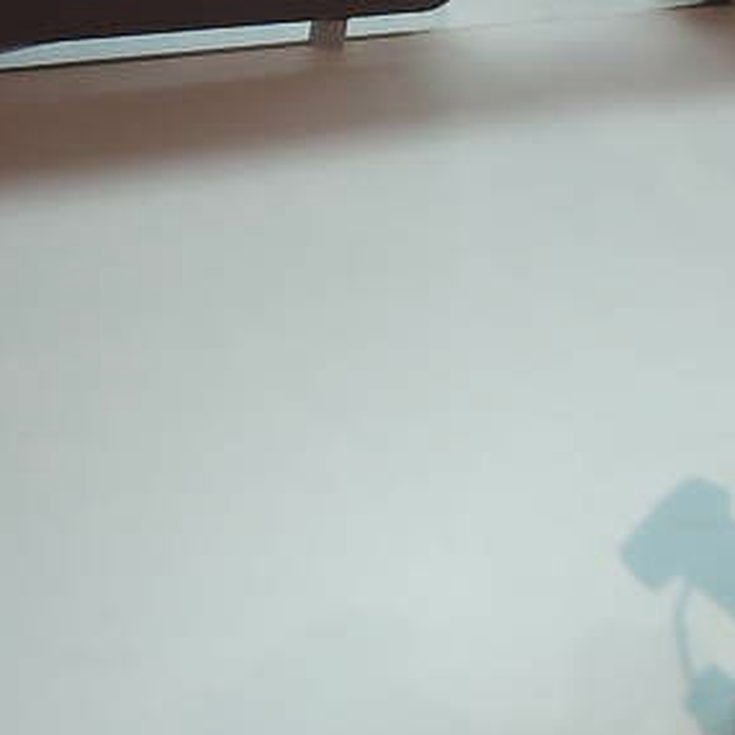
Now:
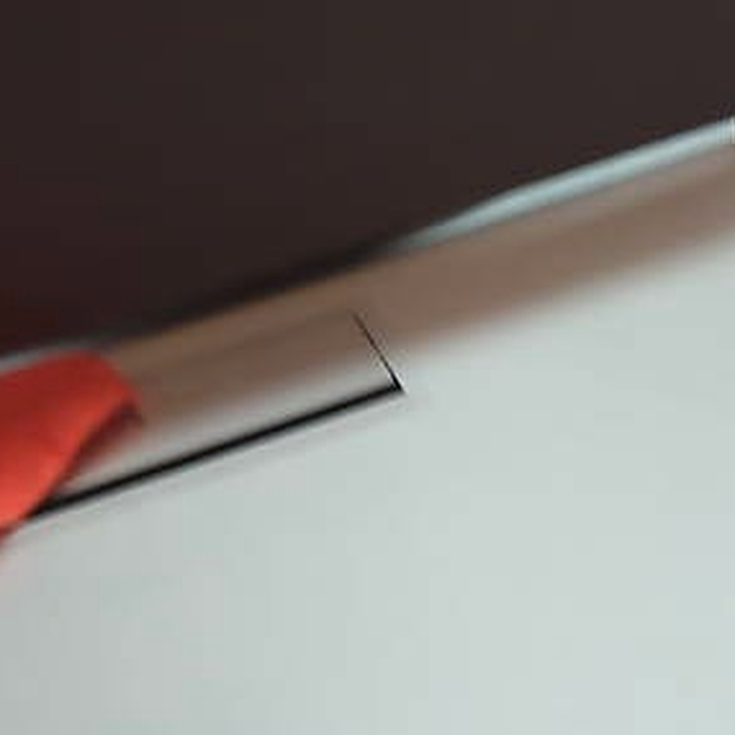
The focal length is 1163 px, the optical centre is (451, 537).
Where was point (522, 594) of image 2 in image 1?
[30, 517]
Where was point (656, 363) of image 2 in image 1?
[207, 270]
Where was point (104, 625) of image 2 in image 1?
out of view
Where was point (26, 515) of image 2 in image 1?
out of view
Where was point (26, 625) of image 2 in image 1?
out of view
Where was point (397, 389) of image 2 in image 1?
out of view
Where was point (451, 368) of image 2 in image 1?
out of view
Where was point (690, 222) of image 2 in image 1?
[255, 120]
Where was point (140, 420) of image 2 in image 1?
out of view
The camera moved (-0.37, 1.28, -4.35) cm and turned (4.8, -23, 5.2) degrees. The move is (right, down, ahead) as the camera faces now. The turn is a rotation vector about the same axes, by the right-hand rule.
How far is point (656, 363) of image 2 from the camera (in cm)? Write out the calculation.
In image 1: (207, 270)
Lens distortion: small
Corrected for the turn = (207, 270) rotated by (-4.8, 23, -5.2) degrees = (661, 375)
Parallax in y = 375 - 363 = 12 px
Pixels from centre = 375 - 537 = -162 px
Depth = (focal length * move down - pixels from centre * move ahead) / parallax = (1163 * 1.28 - (-162) * (-4.35)) / 12 = (1488.64 - 704.7) / 12 = 783.94 / 12 = 65.3 cm
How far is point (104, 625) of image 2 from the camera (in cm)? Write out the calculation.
In image 1: out of view, so can't triangulate
Depth: about 56.0 cm
